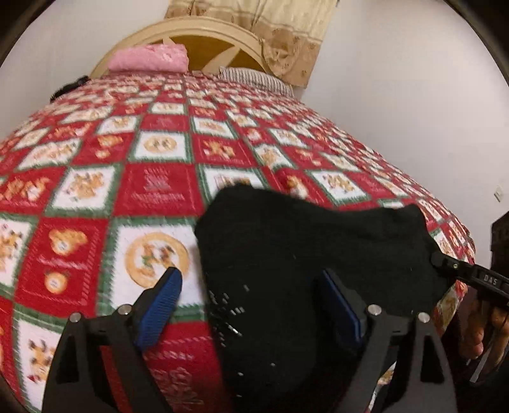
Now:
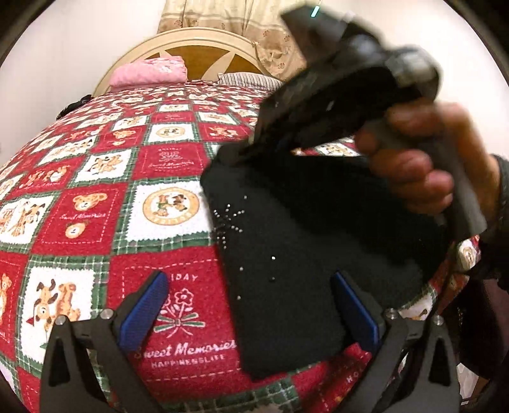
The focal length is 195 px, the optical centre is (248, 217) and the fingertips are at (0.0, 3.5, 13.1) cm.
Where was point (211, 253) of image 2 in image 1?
[205, 331]
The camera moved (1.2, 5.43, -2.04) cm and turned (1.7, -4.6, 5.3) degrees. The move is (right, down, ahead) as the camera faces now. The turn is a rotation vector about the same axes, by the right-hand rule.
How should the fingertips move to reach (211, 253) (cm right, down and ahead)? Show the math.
Match in image 1: (205, 331)
Lens distortion: too large to triangulate
Estimated depth ≈ 12.8 cm
Right of the camera ≈ -2.5 cm
Down from the camera ≈ 2.5 cm
From the fingertips = (right, down, depth) − fingertips = (-2.5, 2.5, 12.8) − (0.0, 3.5, 13.1) = (-2.5, -1.0, -0.3) cm
Is that point where the fingertips would close? maybe
